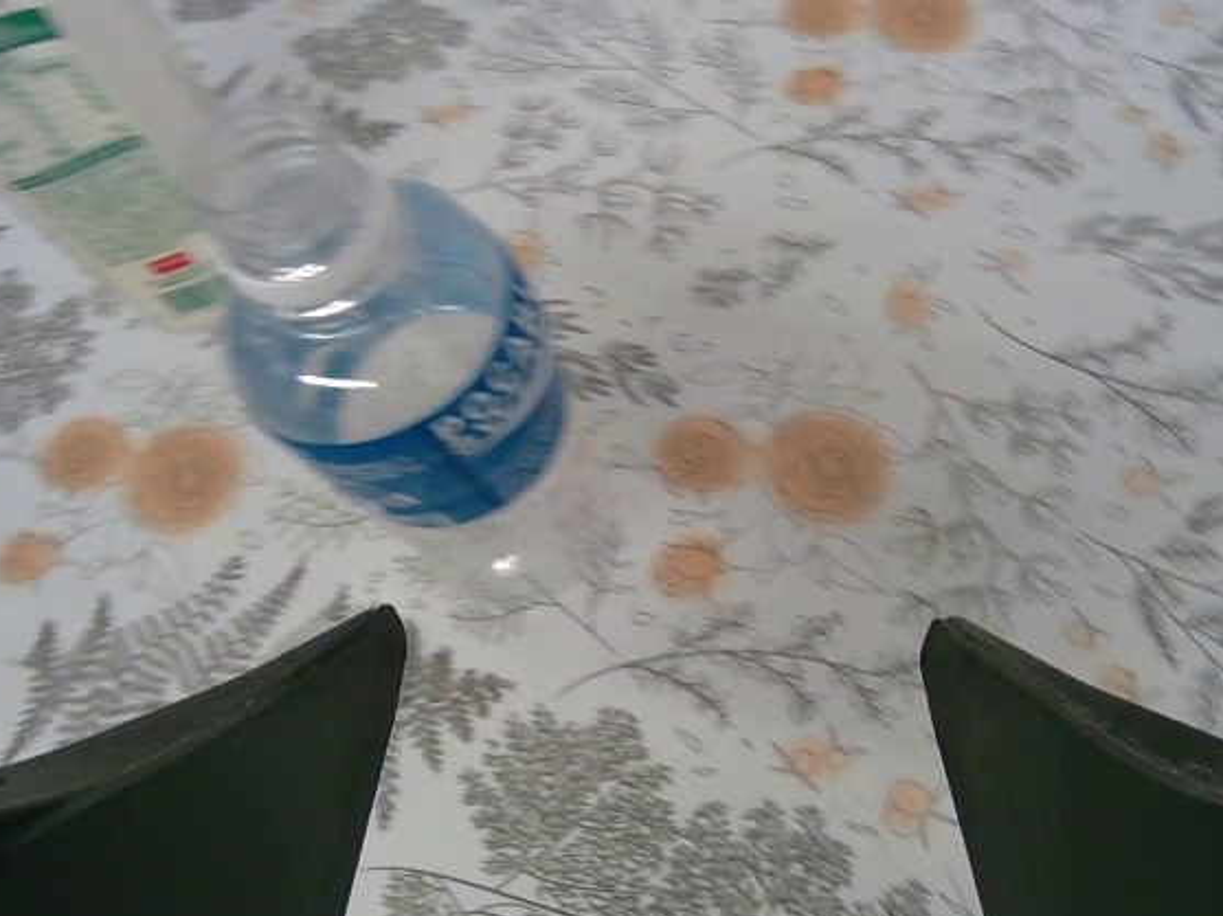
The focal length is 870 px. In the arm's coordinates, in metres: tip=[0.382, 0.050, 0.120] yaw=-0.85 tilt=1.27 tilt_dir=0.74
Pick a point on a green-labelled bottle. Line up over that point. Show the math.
Green-labelled bottle: pixel (86, 157)
Spot straight below the gripper: (695, 737)
Error right in the image ~ -0.164 m
Error up in the image ~ 0.145 m
Image right, in the arm's axes = (cos(yaw), sin(yaw)) = (cos(-0.85), sin(-0.85)) = (0.660, -0.751)
Image up, in the arm's axes = (-sin(yaw), cos(yaw)) = (0.751, 0.660)
Move = error right * image right + error up * image up = -0.164 * (0.660, -0.751) + 0.145 * (0.751, 0.660) = (0.001, 0.219) m
Target = tip + move = (0.382, 0.050) + (0.001, 0.219) = (0.383, 0.269) m
Length of the move = sqrt(0.001**2 + 0.219**2) = 0.219 m
Lined up already (within 0.02 m)? 0.219 >= 0.02, so no
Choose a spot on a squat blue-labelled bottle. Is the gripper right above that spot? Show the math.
Squat blue-labelled bottle: pixel (405, 374)
Spot straight below the gripper: (695, 737)
Error right in the image ~ -0.045 m
Error up in the image ~ 0.045 m
Image right, in the arm's axes = (cos(yaw), sin(yaw)) = (cos(-0.85), sin(-0.85)) = (0.660, -0.751)
Image up, in the arm's axes = (-sin(yaw), cos(yaw)) = (0.751, 0.660)
Move = error right * image right + error up * image up = -0.045 * (0.660, -0.751) + 0.045 * (0.751, 0.660) = (0.004, 0.063) m
Target = tip + move = (0.382, 0.050) + (0.004, 0.063) = (0.386, 0.113) m
Length of the move = sqrt(0.004**2 + 0.063**2) = 0.063 m
Lined up (within 0.02 m)? 0.063 >= 0.02, so no
